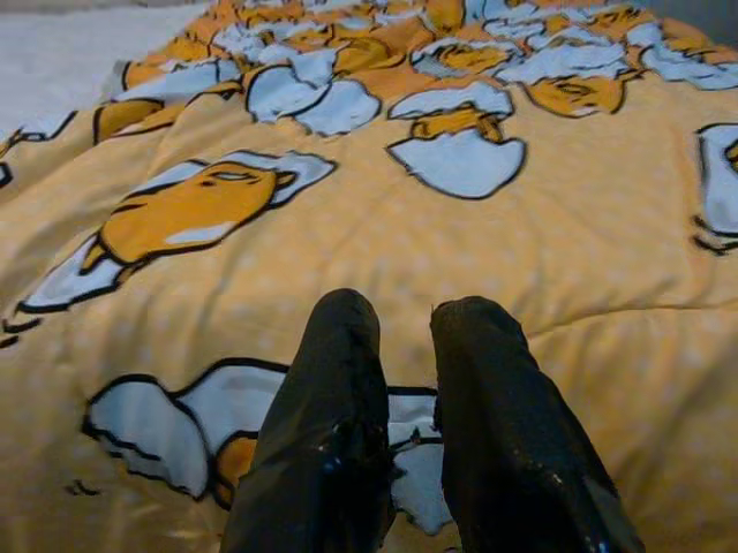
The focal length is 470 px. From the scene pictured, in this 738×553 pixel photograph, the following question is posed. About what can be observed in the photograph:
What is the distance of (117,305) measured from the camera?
1.042 feet

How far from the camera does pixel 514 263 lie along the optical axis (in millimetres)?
325

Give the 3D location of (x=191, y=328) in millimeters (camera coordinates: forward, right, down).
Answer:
(306, -114, 35)

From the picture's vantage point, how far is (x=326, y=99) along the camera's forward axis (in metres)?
0.56

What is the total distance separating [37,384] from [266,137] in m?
0.29

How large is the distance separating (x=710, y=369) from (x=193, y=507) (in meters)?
0.38

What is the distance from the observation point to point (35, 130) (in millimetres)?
463

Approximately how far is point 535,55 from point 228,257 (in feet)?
1.87

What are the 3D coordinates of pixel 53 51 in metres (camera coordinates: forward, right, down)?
(0.877, -0.588, -0.420)

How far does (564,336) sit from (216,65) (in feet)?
1.77

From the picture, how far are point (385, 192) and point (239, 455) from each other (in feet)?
0.75

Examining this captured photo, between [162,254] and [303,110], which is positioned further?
[303,110]

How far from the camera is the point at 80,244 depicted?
14.13 inches

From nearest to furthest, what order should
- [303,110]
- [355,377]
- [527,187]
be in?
[355,377] < [527,187] < [303,110]

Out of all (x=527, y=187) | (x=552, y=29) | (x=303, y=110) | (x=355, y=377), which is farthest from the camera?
(x=552, y=29)

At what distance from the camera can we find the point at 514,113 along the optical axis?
1.655ft

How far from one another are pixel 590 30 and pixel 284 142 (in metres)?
0.59

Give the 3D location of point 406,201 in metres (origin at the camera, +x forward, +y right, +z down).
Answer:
(0.378, 0.031, -0.059)

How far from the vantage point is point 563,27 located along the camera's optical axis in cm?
79.5

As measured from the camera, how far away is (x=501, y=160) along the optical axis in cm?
43.0

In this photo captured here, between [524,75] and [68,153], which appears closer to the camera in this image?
[68,153]

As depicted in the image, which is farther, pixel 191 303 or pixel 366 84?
pixel 366 84

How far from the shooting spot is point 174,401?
32.4cm
